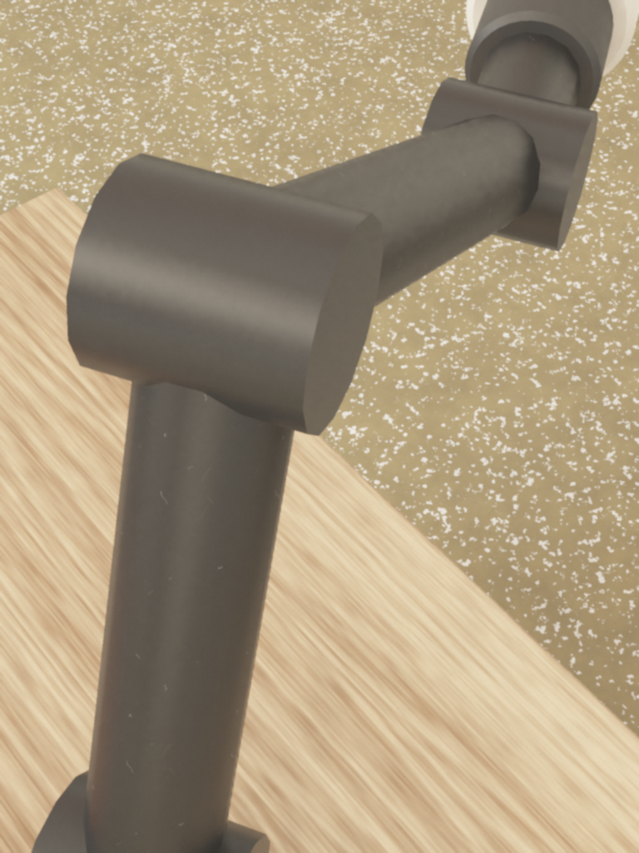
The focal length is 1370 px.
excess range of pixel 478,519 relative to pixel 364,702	88cm
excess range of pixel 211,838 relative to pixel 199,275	9cm
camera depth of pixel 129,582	37cm
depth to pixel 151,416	34cm
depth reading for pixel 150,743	38cm
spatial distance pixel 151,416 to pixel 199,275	4cm
